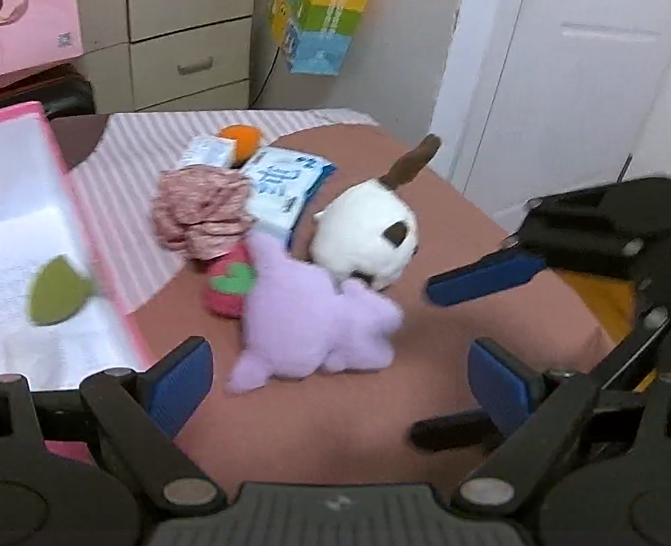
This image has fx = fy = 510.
the tabletop at column 424, row 406/the spot at pixel column 275, row 216 closer to camera: tabletop at column 424, row 406
distance from camera to the spot at pixel column 295, row 34 (centimeters): 86.4
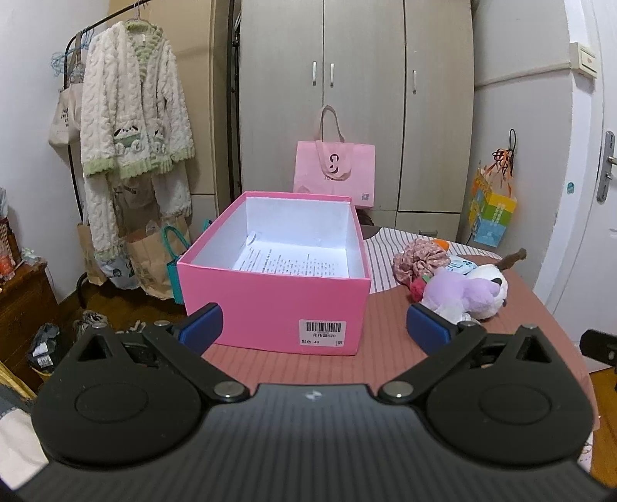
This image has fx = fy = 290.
the open pink cardboard shoebox at column 270, row 305/the spot at pixel column 303, row 119 closer to camera: open pink cardboard shoebox at column 270, row 305
distance from camera to the spot at pixel column 516, row 135 (centimeters): 79.3
